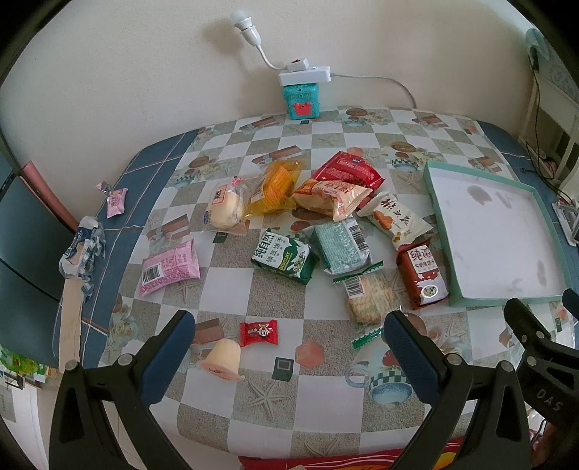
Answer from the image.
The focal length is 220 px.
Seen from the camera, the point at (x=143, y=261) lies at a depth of 27.7 cm.
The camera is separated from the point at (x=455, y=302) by 19.1 cm.
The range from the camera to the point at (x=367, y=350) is 20.0 cm.
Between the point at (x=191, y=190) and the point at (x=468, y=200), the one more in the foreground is the point at (x=468, y=200).
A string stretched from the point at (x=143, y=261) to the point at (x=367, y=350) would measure 31.6 cm.
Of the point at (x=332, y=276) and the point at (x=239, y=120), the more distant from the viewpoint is the point at (x=239, y=120).
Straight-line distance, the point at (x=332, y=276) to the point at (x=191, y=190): 30.9 cm.
